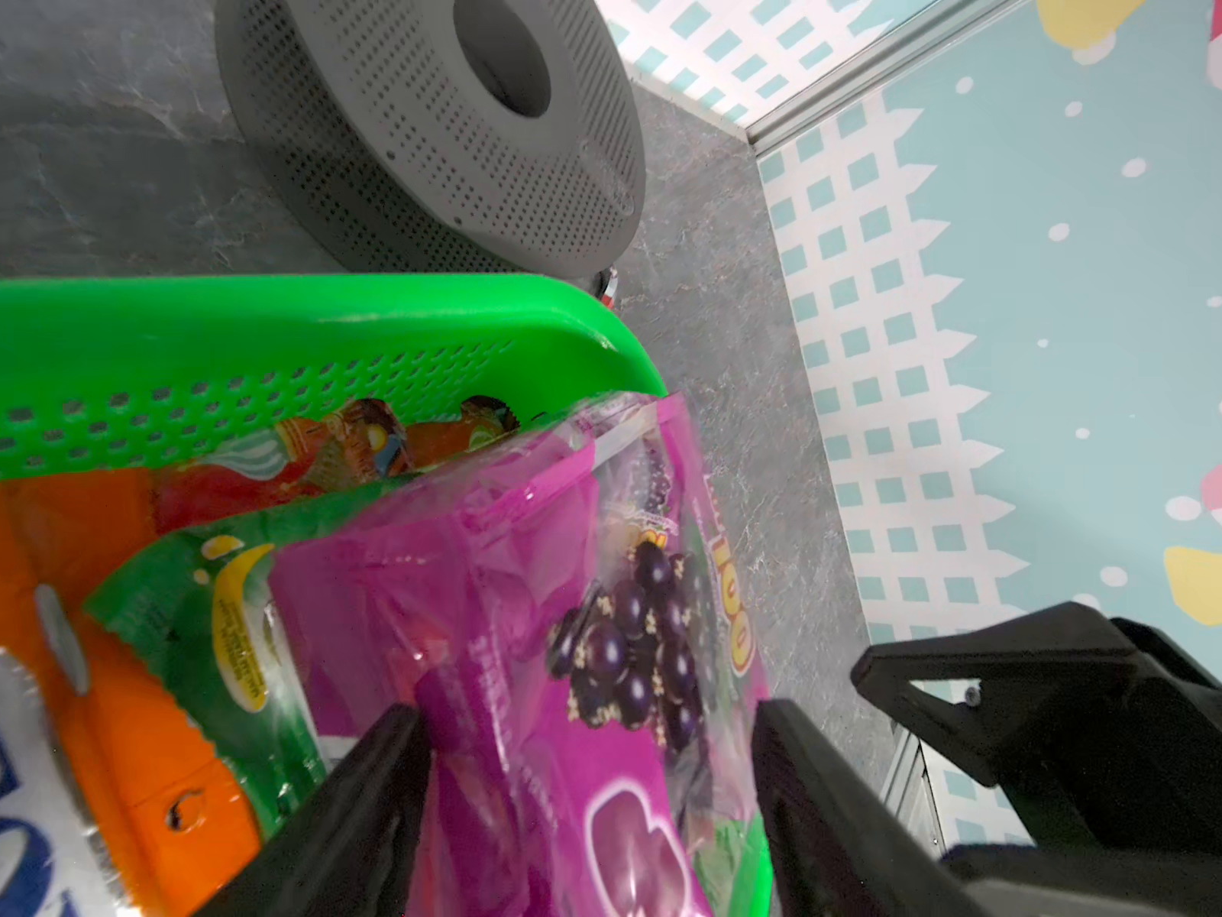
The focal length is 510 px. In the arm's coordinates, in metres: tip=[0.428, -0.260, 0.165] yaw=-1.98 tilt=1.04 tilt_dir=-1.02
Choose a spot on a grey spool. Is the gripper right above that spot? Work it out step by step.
Grey spool: at (441, 128)
Going straight down, the gripper lands at: (562, 731)
Gap right in the image ≈ -0.005 m
Gap up in the image ≈ 0.191 m
Image right, in the arm's axes = (cos(yaw), sin(yaw)) = (cos(-1.98), sin(-1.98)) = (-0.398, -0.917)
Image up, in the arm's axes = (-sin(yaw), cos(yaw)) = (0.917, -0.398)
Move = gap right * image right + gap up * image up = -0.005 * (-0.398, -0.917) + 0.191 * (0.917, -0.398) = (0.177, -0.071) m
New position = tip + move = (0.428, -0.260) + (0.177, -0.071) = (0.605, -0.331) m
Length of the move = sqrt(0.177^2 + (-0.071)^2) = 0.191 m
Lined up (within 0.02 m)? 0.191 >= 0.02, so no
